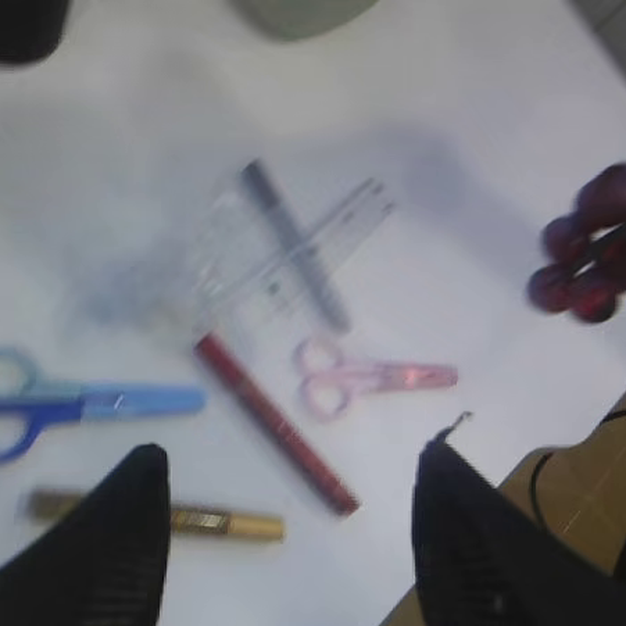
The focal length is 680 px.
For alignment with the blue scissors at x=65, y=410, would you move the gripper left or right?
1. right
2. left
2. left
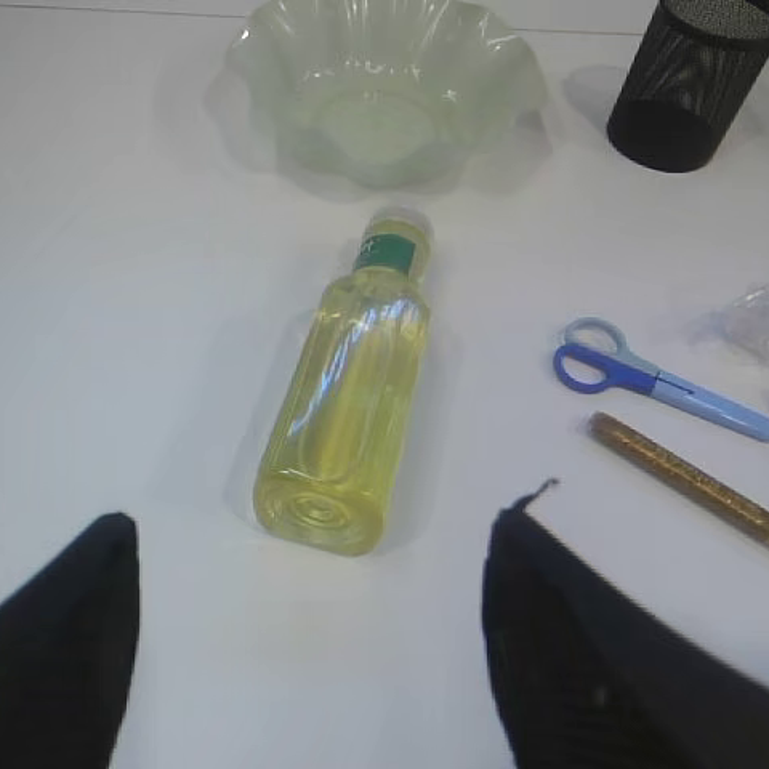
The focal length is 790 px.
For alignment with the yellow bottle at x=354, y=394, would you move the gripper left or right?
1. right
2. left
1. right
